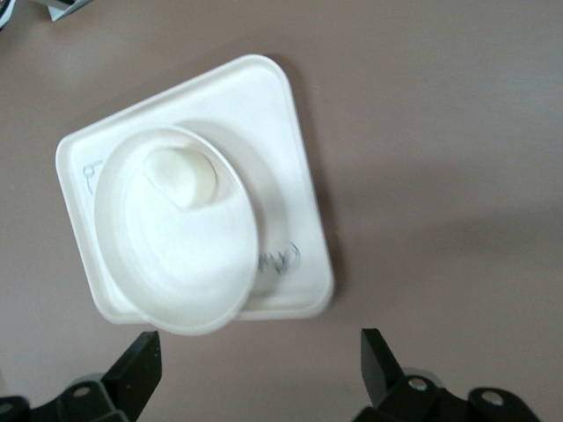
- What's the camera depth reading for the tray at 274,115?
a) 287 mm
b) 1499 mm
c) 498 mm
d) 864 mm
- a)
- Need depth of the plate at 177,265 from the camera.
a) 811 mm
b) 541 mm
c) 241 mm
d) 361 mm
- d)
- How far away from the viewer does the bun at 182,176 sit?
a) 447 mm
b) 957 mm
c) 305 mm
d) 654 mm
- c)
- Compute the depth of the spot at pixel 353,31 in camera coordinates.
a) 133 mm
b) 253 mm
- b)
